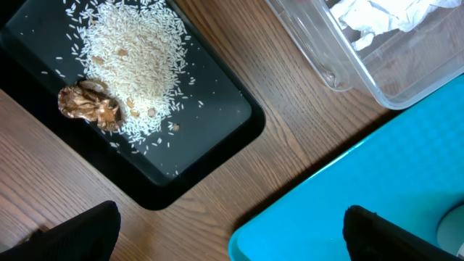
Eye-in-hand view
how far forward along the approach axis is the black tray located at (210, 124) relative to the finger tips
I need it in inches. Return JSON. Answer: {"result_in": 7.7}
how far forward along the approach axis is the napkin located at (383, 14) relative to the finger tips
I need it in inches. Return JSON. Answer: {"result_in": 7.4}
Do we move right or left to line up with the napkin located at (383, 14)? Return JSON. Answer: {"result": "right"}
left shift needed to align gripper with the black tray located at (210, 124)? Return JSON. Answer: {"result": true}
